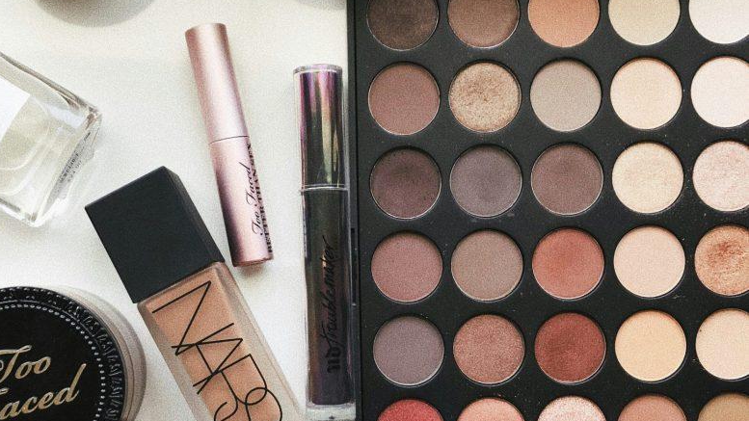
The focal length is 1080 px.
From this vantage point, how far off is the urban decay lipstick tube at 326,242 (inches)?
That's 16.2 inches.
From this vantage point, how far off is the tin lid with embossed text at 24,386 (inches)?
That's 15.0 inches.
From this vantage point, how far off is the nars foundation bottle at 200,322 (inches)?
That's 15.4 inches.
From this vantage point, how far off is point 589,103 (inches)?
That's 16.6 inches.
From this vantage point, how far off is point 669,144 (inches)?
That's 16.5 inches.
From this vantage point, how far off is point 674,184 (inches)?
That's 16.6 inches.
